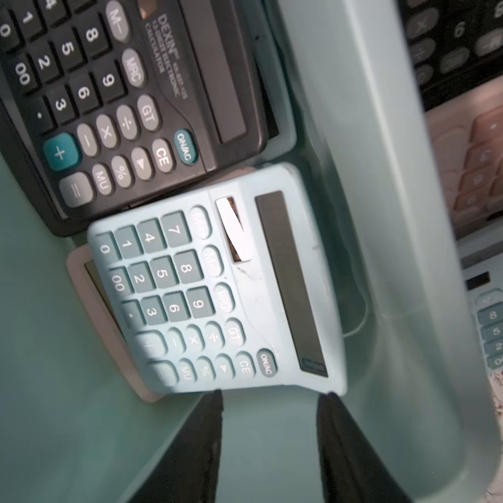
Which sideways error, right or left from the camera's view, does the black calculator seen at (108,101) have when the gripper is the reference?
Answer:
left
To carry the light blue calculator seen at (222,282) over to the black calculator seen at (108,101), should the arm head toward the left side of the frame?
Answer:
yes
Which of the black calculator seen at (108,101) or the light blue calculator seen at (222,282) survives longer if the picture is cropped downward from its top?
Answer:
the light blue calculator
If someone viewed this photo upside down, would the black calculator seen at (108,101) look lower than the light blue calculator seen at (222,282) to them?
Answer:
yes
